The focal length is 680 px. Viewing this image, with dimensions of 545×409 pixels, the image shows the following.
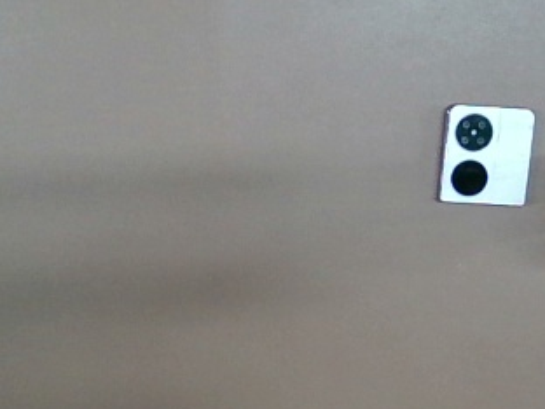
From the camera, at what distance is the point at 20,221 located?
633 millimetres

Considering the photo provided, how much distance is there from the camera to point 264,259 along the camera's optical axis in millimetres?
621

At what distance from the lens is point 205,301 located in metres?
0.633

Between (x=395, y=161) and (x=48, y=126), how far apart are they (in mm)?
310

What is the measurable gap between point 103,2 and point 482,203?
0.373m

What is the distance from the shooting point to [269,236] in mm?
616

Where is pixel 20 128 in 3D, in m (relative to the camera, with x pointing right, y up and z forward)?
(-0.224, 0.068, 0.616)

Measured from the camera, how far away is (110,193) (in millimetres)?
620

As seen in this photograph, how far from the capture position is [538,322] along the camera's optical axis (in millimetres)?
611

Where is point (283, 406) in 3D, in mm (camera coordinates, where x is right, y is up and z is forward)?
(11, -194, 648)

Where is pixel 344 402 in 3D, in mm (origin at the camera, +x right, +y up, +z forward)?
(70, -190, 642)

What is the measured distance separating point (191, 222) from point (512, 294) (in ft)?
0.988

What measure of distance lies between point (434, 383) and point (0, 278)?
0.419 metres

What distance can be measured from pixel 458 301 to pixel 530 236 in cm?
8.7

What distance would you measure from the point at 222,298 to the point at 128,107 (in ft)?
0.630

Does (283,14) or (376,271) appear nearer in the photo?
(283,14)

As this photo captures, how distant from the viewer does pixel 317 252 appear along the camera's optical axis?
615 mm

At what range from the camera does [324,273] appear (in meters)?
0.618

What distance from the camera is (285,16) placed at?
1.892ft

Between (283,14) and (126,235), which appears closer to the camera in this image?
(283,14)
